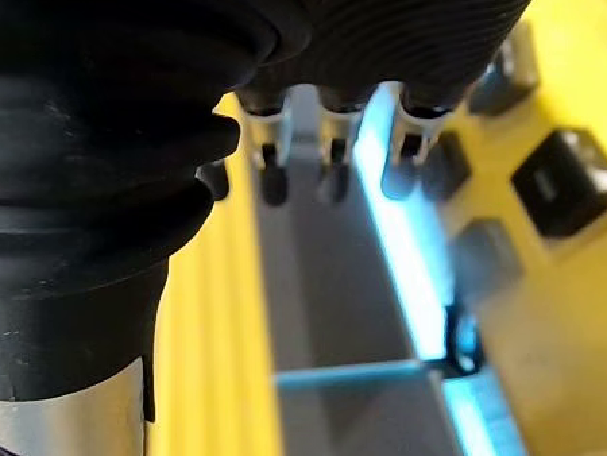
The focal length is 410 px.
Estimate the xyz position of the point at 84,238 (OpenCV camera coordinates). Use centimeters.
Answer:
(-3.4, 0.2, 6.0)

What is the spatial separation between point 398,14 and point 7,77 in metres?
0.064

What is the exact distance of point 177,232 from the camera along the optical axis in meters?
0.070

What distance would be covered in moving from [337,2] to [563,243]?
590mm

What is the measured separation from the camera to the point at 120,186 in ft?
0.189

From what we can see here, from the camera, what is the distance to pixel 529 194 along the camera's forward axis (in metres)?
0.601

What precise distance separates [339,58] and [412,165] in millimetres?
73

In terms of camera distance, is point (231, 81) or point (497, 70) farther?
point (497, 70)

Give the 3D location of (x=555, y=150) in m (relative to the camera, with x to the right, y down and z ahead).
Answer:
(0.333, -0.103, 0.562)

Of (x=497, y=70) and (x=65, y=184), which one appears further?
(x=497, y=70)

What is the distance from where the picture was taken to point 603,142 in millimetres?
503

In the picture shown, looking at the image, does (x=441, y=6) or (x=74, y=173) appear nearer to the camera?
(x=74, y=173)

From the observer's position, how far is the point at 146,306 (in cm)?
7.9

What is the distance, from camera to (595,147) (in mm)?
514

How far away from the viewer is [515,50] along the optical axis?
61.9cm

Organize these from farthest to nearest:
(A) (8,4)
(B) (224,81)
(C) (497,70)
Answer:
(C) (497,70)
(B) (224,81)
(A) (8,4)

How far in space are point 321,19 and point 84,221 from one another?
0.180 ft

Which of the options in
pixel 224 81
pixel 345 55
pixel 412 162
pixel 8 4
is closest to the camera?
pixel 8 4

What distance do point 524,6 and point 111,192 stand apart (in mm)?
82

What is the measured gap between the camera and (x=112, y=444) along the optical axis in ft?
0.293

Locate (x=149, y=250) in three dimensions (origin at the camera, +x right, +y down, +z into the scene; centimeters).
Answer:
(-2.6, 0.4, 6.6)

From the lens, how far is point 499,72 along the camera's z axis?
2.123 ft

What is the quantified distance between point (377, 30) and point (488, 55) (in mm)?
29
